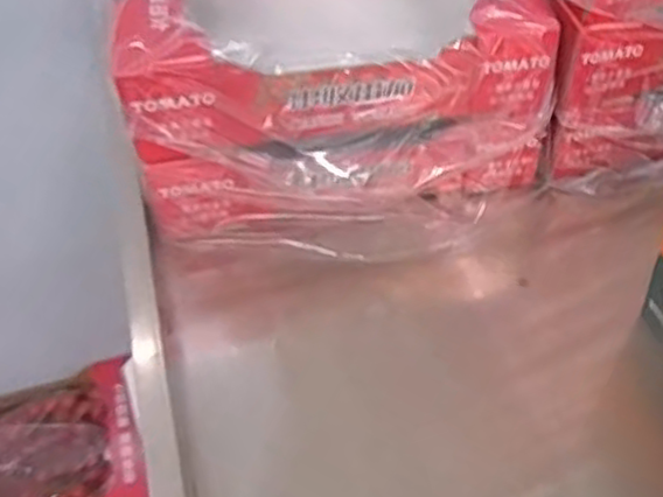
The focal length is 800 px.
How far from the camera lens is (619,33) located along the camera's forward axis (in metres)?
0.718

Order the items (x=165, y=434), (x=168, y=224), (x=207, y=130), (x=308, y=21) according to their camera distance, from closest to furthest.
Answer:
(x=165, y=434), (x=207, y=130), (x=168, y=224), (x=308, y=21)

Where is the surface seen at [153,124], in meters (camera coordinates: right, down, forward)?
(-0.153, -0.111, 0.743)

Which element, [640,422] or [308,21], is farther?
[308,21]

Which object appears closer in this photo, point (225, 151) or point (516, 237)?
point (225, 151)

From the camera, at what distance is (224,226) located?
84.5 centimetres

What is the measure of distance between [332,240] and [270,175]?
0.352ft

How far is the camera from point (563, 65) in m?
0.759

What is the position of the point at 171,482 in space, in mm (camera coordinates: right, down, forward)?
(-114, 171, 624)

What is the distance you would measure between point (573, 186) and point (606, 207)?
0.105 meters

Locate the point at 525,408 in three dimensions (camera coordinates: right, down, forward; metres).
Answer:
(0.179, 0.149, 0.722)

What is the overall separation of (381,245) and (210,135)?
0.677ft

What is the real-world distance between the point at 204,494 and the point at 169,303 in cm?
27.6

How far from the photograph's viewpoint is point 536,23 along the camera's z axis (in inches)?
28.46

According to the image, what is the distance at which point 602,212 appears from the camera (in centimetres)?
95.0

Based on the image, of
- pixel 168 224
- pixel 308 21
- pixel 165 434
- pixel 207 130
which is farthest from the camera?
pixel 308 21

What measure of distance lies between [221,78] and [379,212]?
218 millimetres

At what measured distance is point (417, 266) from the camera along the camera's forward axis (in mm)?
845

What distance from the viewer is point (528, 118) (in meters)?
0.786

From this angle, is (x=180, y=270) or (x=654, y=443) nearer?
(x=654, y=443)

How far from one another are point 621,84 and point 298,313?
0.423m

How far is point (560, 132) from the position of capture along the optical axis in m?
0.830

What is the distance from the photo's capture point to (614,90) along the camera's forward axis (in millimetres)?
791
